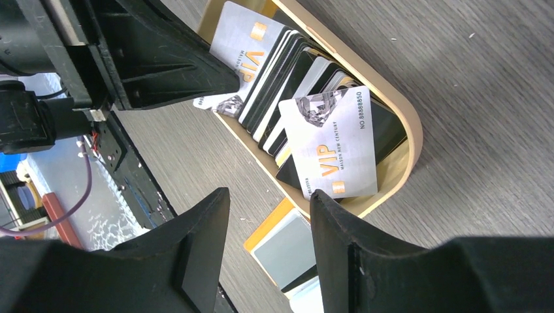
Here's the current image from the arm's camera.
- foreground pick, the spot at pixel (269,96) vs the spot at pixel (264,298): spot at pixel (269,96)
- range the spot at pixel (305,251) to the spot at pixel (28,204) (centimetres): 406.0
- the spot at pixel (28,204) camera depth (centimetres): 316.7
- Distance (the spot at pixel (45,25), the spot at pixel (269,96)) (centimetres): 13.4
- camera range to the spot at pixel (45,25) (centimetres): 13.9
